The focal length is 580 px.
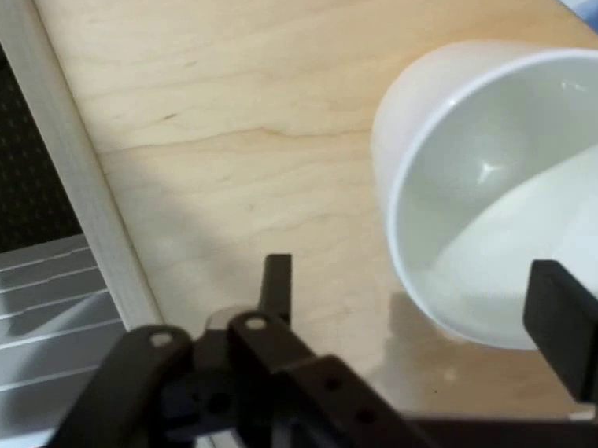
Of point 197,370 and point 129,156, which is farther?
point 129,156

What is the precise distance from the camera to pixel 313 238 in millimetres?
279

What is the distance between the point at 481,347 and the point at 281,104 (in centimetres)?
16.5

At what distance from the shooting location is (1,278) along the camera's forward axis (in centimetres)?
76.6

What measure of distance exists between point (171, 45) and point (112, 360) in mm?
170

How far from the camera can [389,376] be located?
30.8cm

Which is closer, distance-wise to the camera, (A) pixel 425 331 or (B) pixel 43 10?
(B) pixel 43 10

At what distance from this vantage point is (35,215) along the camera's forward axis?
3.444 feet

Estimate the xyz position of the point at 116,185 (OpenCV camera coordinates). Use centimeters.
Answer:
(-8.5, -1.8, 27.0)

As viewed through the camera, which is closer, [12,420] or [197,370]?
[197,370]

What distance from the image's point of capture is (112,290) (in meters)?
0.29

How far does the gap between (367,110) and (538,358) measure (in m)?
0.16

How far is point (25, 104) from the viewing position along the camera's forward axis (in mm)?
973

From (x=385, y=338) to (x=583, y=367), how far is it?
0.17 meters

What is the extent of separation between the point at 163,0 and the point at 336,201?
0.375 feet

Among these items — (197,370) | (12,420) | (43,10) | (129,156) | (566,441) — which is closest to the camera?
(566,441)

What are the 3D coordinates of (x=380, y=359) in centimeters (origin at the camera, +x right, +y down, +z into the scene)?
(4.3, 7.2, 30.4)

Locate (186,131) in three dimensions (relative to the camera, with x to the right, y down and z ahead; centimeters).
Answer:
(-5.0, -4.1, 25.8)

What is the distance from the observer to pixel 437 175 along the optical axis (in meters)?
0.26

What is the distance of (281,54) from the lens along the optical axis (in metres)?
0.24

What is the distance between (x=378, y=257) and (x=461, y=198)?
50 mm

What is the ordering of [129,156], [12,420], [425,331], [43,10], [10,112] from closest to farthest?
[43,10] → [129,156] → [425,331] → [12,420] → [10,112]

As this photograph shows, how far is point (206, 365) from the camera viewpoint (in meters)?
0.12
